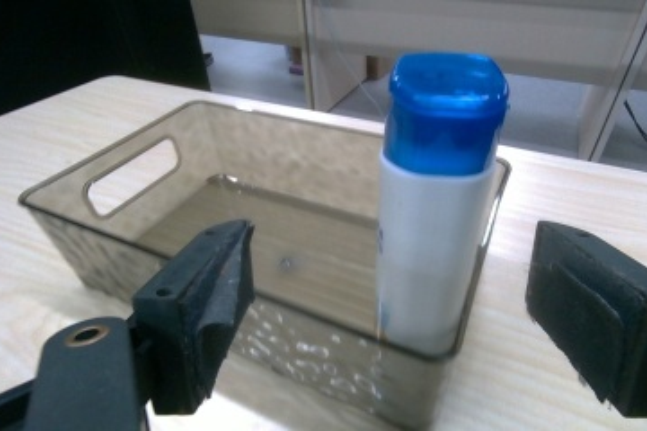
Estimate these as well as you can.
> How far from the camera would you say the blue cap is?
Around 10.3 centimeters
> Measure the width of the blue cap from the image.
Around 2.9 centimeters
